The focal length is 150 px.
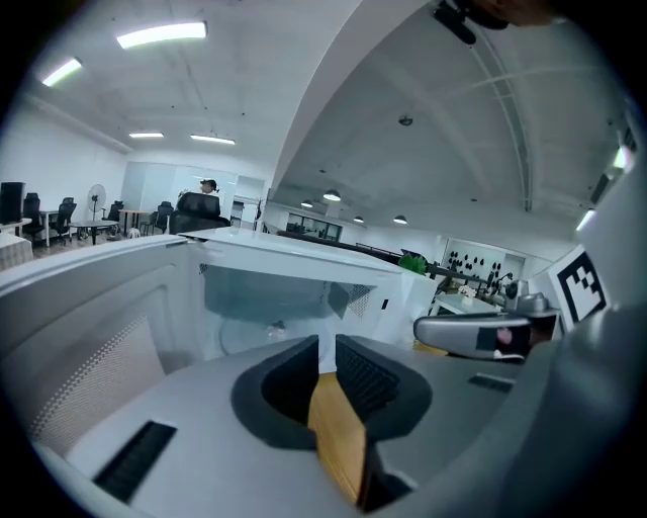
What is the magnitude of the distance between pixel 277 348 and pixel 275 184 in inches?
162.87

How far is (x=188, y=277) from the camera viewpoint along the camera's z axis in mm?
137

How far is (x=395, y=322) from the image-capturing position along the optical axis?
260 mm

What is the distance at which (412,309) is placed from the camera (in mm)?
254

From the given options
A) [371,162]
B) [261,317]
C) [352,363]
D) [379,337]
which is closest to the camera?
[352,363]

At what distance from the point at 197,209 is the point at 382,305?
1320 millimetres

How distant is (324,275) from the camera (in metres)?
0.211

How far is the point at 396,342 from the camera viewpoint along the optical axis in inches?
10.36

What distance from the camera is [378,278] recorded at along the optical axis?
247 mm

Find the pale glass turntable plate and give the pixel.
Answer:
[248, 339]

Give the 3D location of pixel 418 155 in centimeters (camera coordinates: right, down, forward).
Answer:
(160.0, -180.2, 205.3)

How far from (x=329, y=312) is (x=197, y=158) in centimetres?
506.7

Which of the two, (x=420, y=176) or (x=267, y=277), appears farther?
(x=420, y=176)

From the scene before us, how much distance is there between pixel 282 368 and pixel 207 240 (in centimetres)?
16.0

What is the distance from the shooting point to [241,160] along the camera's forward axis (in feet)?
11.341

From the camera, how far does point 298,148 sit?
1773 mm

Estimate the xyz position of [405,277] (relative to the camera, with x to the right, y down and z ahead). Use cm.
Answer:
(14.6, 3.1, 25.3)
